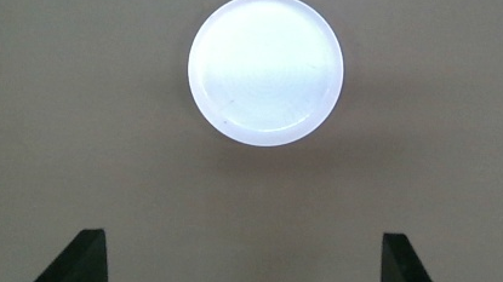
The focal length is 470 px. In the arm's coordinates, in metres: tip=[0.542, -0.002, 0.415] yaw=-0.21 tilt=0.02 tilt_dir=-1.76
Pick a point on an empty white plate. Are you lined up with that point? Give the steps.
Empty white plate: pixel (264, 72)
Going straight down, the gripper lands at: (267, 77)
Error right in the image ≈ -0.002 m
Error up in the image ≈ 0.007 m
Image right, in the arm's axes = (cos(yaw), sin(yaw)) = (cos(-0.21), sin(-0.21)) = (0.978, -0.208)
Image up, in the arm's axes = (-sin(yaw), cos(yaw)) = (0.208, 0.978)
Move = error right × image right + error up × image up = -0.002 × (0.978, -0.208) + 0.007 × (0.208, 0.978) = (0.000, 0.007) m
New position = tip + move = (0.542, -0.002) + (0.000, 0.007) = (0.542, 0.005) m
Distance to move = √(0.000² + 0.007²) = 0.007 m
Lined up (within 0.02 m)? 0.007 < 0.02, so yes
